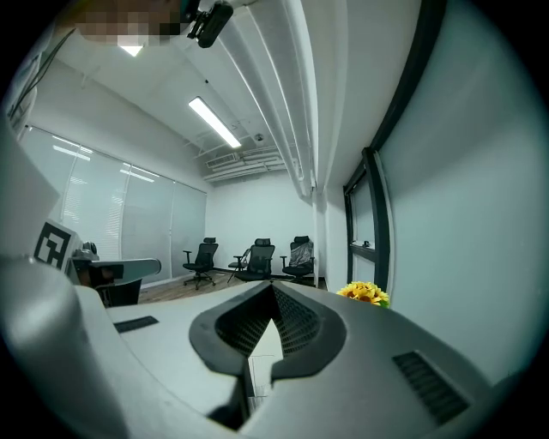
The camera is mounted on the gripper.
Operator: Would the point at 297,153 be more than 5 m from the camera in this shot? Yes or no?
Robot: no
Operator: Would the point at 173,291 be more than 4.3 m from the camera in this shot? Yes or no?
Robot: no
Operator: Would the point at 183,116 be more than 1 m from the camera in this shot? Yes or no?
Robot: yes
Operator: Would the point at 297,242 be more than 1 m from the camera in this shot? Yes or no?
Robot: yes
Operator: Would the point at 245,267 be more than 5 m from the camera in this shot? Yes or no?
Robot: no
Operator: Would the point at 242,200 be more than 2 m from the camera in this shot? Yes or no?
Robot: yes
